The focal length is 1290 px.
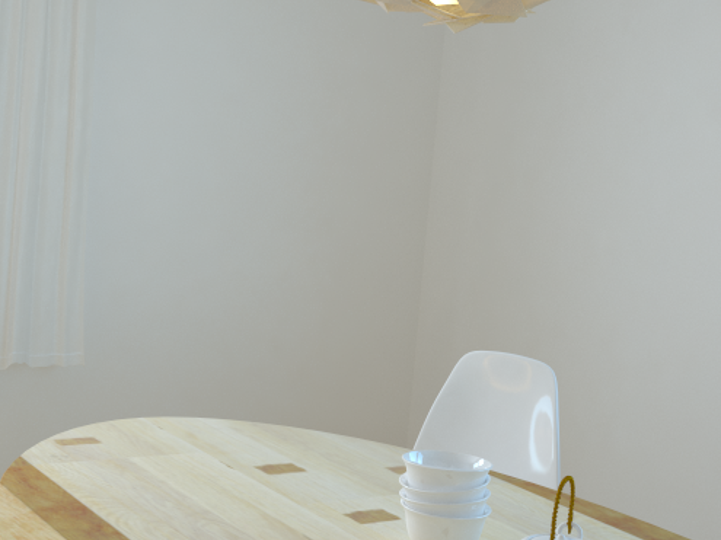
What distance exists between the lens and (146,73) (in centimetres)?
413

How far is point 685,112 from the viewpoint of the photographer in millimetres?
3791

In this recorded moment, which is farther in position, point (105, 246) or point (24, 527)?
point (105, 246)

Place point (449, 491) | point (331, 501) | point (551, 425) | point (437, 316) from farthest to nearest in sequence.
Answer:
1. point (437, 316)
2. point (551, 425)
3. point (331, 501)
4. point (449, 491)

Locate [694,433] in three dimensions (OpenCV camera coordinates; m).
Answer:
(0.97, 0.47, 3.76)

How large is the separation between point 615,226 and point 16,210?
1.84 m

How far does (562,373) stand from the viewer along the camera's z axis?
4.22m

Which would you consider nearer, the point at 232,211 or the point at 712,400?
the point at 712,400

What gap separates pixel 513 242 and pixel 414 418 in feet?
2.84

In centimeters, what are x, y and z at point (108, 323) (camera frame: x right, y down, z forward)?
(-81, 17, 418)

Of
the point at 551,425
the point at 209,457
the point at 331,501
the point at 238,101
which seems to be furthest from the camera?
the point at 238,101

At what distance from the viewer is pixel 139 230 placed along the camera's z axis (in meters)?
4.20

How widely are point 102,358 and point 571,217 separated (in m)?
1.59

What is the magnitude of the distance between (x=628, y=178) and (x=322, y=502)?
195cm

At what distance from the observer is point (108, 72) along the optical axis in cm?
406

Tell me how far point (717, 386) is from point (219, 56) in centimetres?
191

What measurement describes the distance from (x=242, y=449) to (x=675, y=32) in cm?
194

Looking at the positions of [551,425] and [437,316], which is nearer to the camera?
[551,425]

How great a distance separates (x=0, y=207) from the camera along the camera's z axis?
12.6 ft

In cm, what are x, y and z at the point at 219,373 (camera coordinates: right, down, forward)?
(-48, 35, 444)

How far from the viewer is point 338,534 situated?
7.31 ft

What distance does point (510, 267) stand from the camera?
444 cm

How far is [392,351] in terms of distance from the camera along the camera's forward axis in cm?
483
